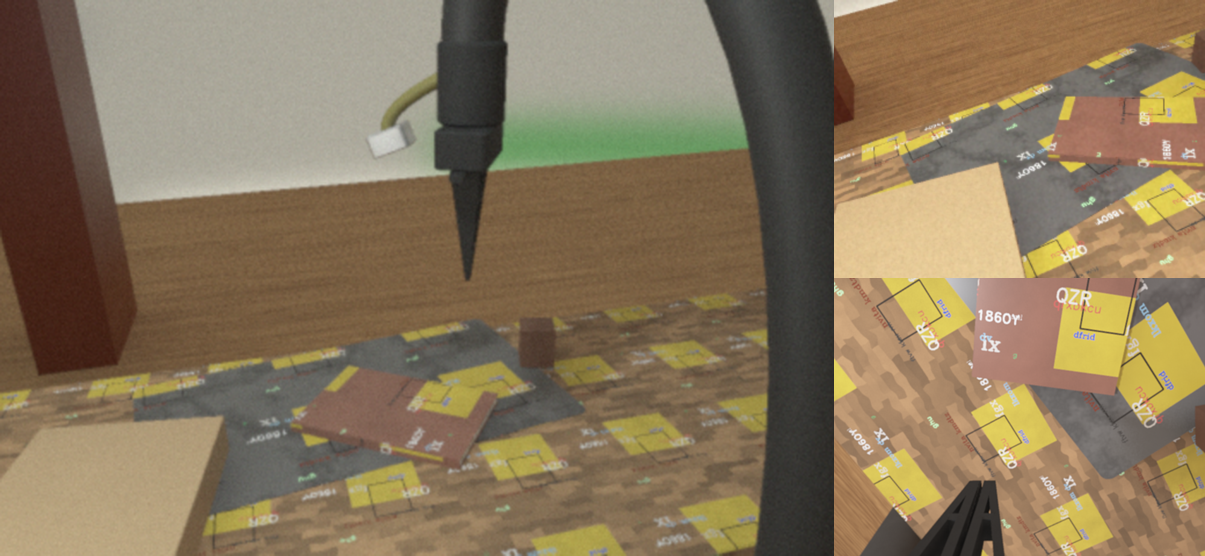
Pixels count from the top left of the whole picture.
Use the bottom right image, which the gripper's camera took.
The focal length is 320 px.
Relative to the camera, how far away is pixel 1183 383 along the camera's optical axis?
330mm

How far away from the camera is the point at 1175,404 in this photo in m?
0.338

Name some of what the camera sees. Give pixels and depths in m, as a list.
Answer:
- book (1054, 327): 0.305 m

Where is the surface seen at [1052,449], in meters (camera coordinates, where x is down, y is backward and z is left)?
(0.037, -0.365, -0.038)

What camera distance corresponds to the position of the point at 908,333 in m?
0.328

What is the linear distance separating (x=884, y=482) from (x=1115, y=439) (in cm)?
27.3

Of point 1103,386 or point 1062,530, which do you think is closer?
point 1103,386

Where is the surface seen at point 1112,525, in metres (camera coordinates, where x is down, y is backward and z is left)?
(0.136, -0.398, -0.117)

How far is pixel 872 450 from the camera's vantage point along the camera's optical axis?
0.376m

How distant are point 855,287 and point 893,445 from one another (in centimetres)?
16.5

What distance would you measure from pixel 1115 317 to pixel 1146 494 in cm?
21.5

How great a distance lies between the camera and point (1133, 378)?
1.085ft

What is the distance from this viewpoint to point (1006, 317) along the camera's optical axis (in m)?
0.304

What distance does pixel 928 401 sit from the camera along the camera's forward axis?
1.156 feet

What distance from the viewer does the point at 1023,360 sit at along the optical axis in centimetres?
31.8

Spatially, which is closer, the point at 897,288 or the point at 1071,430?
the point at 897,288

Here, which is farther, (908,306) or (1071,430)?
(1071,430)

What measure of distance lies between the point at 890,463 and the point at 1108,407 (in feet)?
0.831
